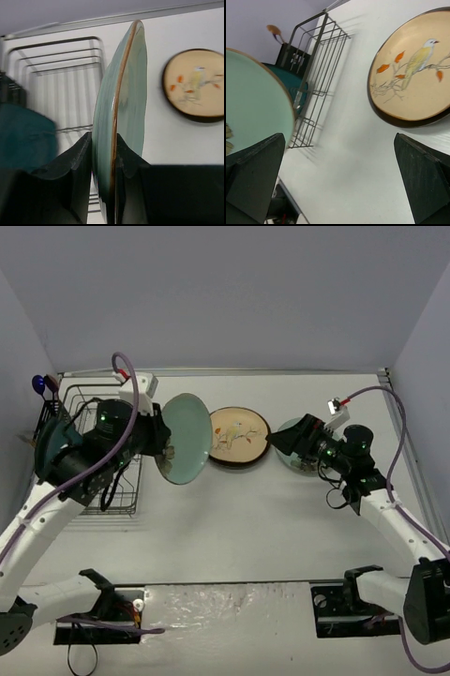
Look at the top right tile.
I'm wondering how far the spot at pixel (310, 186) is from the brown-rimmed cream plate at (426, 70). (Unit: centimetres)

About 42 centimetres apart.

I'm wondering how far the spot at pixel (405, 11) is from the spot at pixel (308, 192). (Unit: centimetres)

About 53 centimetres apart.

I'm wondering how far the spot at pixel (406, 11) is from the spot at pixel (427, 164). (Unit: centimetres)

About 43 centimetres apart.

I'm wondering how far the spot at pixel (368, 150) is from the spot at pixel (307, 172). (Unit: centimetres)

About 25 centimetres apart.

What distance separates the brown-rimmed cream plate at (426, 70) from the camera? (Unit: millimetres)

It's 317 millimetres away.

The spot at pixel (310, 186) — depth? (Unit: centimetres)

Its depth is about 53 centimetres.

